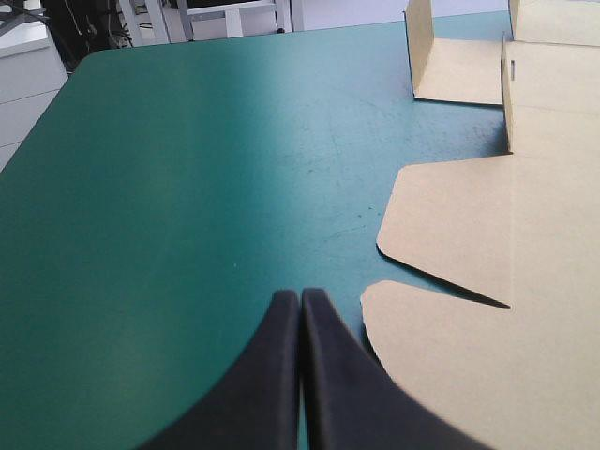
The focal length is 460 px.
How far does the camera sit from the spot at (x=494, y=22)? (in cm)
~67.0cm
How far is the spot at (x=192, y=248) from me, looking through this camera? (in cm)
~37.6cm
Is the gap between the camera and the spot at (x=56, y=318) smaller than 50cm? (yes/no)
yes
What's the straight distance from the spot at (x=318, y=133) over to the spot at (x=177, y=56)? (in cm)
~29.1cm
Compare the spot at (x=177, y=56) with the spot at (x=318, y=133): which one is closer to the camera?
the spot at (x=318, y=133)
